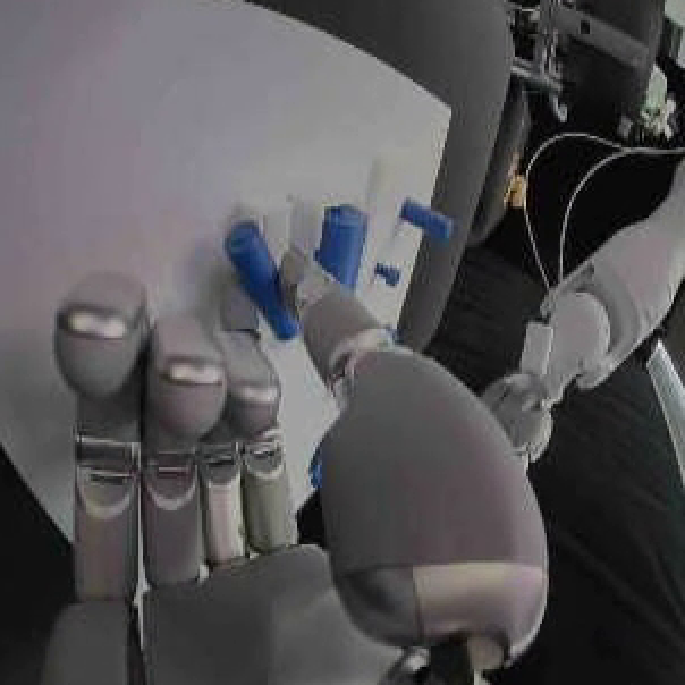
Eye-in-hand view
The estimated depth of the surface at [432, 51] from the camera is 22 centimeters.
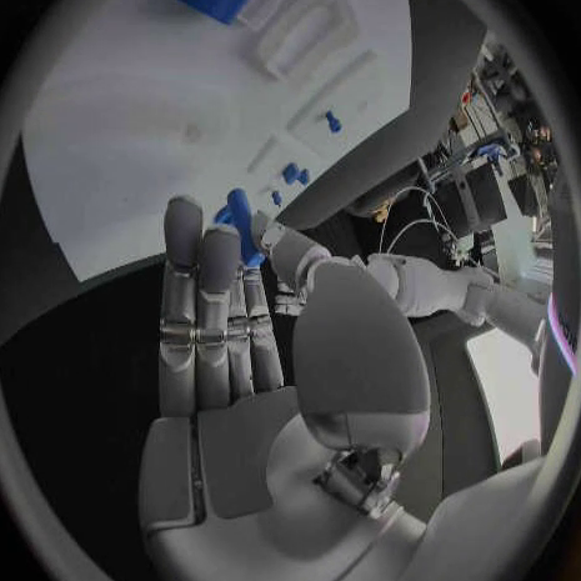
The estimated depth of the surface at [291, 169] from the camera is 21 centimeters.
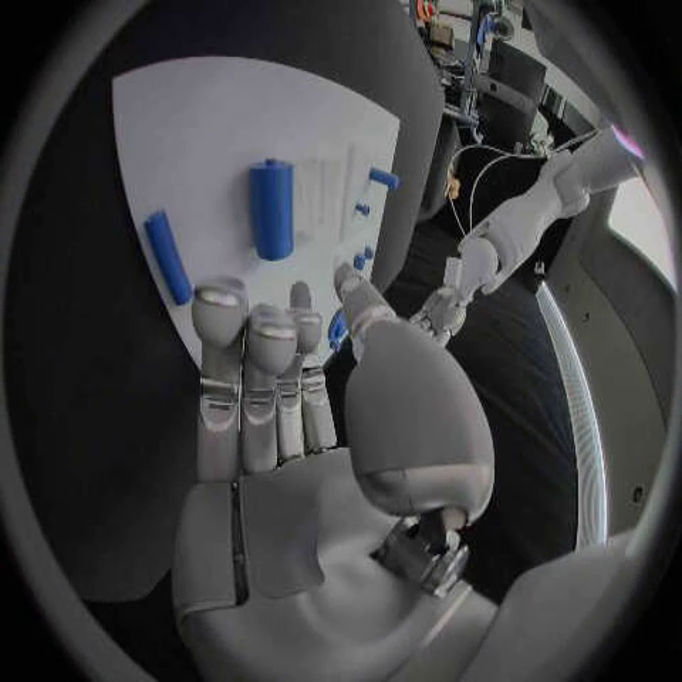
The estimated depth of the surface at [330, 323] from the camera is 36 centimeters.
